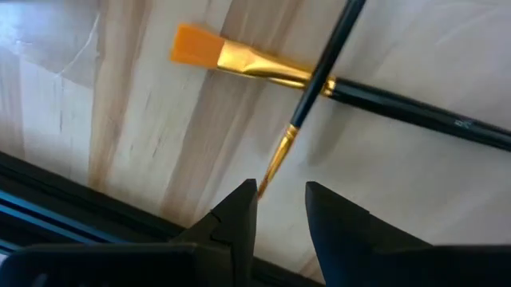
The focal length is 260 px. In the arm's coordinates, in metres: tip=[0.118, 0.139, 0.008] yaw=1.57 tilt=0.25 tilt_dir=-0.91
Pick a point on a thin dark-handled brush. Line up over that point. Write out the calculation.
Thin dark-handled brush: at (307, 100)
Spot straight below the gripper: (285, 173)
Offset right in the picture ≈ 0.008 m
Offset up in the picture ≈ 0.038 m
Picture right, in the arm's axes = (cos(yaw), sin(yaw)) = (cos(1.57), sin(1.57)) = (0.001, 1.000)
Picture up, in the arm's axes = (-sin(yaw), cos(yaw)) = (-1.000, 0.001)
Move = offset right × picture right + offset up × picture up = 0.008 × (0.001, 1.000) + 0.038 × (-1.000, 0.001) = (-0.038, 0.008) m
Goal = tip + move = (0.118, 0.139) + (-0.038, 0.008) = (0.080, 0.147) m
Length of the move = √((-0.038)² + 0.008²) = 0.039 m
Already lined up (within 0.02 m)? 0.039 ≥ 0.02, so no
